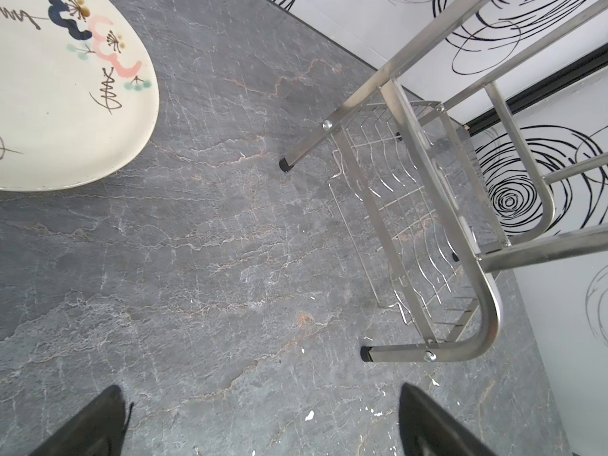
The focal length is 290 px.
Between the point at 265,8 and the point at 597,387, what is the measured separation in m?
0.896

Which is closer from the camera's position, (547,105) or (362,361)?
(362,361)

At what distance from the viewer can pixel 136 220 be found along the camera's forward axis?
22.6 cm

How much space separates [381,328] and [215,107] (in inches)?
12.46

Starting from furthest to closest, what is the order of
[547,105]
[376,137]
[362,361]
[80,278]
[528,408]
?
[547,105] → [528,408] → [376,137] → [362,361] → [80,278]

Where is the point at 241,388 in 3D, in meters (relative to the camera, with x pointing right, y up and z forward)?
(-0.054, -0.128, 0.243)

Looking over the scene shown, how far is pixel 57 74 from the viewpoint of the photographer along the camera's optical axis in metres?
0.212

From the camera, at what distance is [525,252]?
0.737ft

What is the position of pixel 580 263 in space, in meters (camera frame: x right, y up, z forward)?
(0.573, -0.070, 0.707)

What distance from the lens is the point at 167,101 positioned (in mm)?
278

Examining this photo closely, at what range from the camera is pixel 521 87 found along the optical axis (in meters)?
0.785

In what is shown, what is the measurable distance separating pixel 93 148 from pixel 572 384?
926mm

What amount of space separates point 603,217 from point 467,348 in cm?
64.9

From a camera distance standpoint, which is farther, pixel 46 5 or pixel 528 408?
pixel 528 408

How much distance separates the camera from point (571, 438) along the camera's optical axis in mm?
658

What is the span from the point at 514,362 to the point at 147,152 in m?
0.693

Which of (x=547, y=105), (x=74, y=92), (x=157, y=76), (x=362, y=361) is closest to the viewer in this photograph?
(x=74, y=92)

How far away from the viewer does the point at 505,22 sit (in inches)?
24.43

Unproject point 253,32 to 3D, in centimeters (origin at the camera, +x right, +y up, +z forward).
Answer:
(-7.1, 24.8, 39.6)

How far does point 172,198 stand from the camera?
25.1 cm

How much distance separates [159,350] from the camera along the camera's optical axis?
0.688ft

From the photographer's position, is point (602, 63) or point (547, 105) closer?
point (602, 63)

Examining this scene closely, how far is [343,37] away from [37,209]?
0.564 m
